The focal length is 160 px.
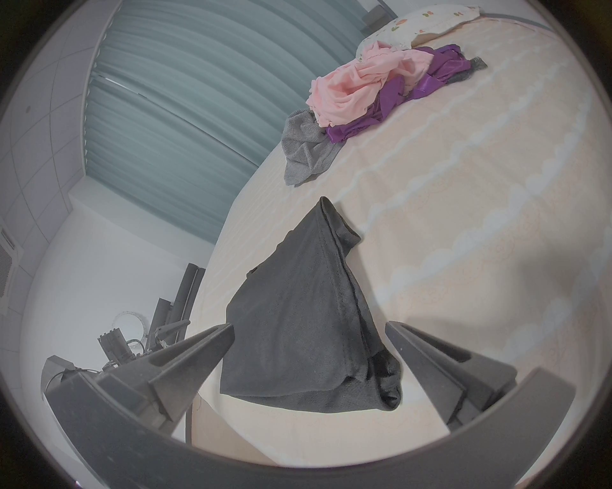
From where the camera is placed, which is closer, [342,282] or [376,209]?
[342,282]

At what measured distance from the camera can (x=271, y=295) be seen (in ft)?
0.716

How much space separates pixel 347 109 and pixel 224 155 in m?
1.683

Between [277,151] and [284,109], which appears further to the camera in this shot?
[284,109]

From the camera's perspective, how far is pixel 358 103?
19.2 cm

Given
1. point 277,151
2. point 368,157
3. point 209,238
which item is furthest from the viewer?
point 209,238

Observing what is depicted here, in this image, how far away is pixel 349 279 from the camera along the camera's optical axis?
14.2 cm

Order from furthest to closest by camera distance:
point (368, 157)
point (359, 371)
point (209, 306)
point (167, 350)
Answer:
1. point (209, 306)
2. point (368, 157)
3. point (359, 371)
4. point (167, 350)

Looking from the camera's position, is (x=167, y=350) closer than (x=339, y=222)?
Yes

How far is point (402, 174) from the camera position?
15.8 centimetres

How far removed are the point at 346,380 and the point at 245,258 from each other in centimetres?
39.1

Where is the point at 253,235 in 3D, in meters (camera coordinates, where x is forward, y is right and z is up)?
(0.468, -0.150, 0.029)

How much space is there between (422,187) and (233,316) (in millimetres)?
341

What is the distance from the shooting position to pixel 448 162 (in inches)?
4.62

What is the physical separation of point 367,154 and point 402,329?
0.776 ft

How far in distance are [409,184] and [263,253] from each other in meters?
0.296

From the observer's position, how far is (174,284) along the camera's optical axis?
2.003 m

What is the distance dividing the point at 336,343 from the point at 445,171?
181mm

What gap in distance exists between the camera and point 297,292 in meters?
0.183

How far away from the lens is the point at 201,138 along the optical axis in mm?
1279

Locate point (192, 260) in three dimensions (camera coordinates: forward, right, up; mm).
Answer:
(2206, -1716, -242)

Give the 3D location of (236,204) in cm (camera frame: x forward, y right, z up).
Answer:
(120.5, -52.9, 31.5)

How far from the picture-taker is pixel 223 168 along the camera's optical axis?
1.565 meters
